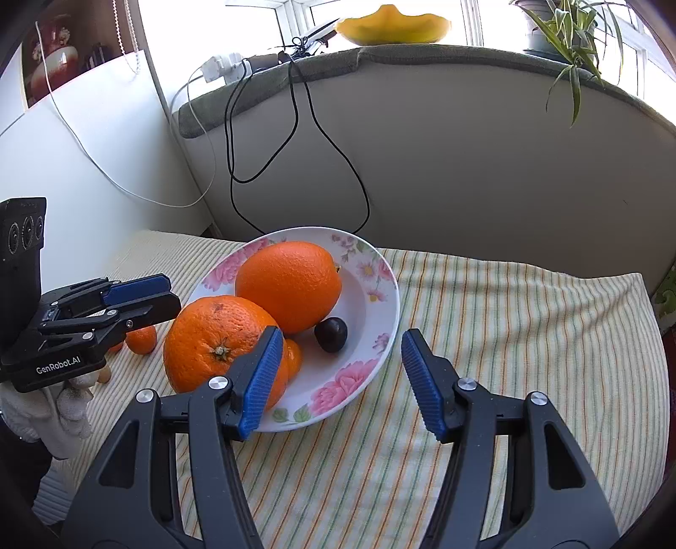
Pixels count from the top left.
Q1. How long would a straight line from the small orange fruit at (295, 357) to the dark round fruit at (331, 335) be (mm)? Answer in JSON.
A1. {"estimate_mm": 30}

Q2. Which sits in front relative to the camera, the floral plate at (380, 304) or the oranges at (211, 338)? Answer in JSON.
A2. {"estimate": "oranges"}

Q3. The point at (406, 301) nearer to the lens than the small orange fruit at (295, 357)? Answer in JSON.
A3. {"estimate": false}

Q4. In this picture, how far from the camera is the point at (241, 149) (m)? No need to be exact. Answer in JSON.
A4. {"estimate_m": 0.44}

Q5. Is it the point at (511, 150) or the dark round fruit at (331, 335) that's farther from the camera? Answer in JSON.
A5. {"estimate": "point at (511, 150)"}

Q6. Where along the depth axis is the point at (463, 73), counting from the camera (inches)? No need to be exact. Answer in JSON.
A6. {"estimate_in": 9}

